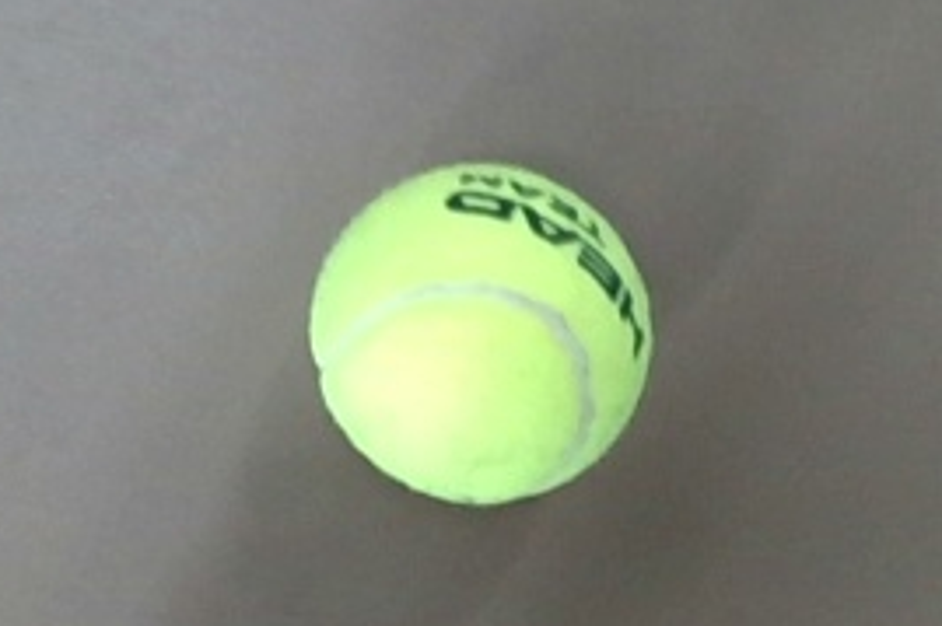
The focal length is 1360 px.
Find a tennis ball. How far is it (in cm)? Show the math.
Position in the image: (481, 333)
Edges: (359, 214), (600, 454)
Span in pixels = sqrt((600 - 359)**2 + (454 - 214)**2) = 340 px
Physical span ~ 6.4 cm
Distance = focal length * physical span / span in pixels = 1360 * 6.4 / 340 = 25.6 cm
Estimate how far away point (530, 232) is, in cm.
24.5
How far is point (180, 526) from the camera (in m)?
0.301
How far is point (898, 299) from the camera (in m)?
0.291
